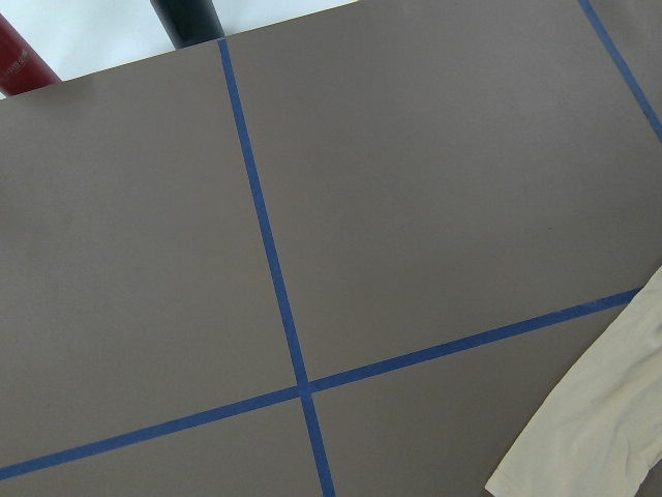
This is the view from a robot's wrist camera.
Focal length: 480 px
[request] what is distance of point (394,242) to the camera
Roughly is fine.
[reply] about 46 cm
[request] what is distance of point (354,295) to the camera
Roughly is fine.
[reply] about 44 cm
[request] what is distance of point (159,464) to the camera
Roughly is fine.
[reply] about 41 cm
[request] what is distance of point (375,254) to the camera
Roughly is fine.
[reply] about 45 cm
[request] what is distance of point (261,417) to the camera
Roughly is fine.
[reply] about 42 cm
[request] what is distance of point (294,419) to the camera
Roughly is fine.
[reply] about 41 cm
[request] What distance separates point (554,19) from the camera? Roughly is fine.
[reply] about 52 cm
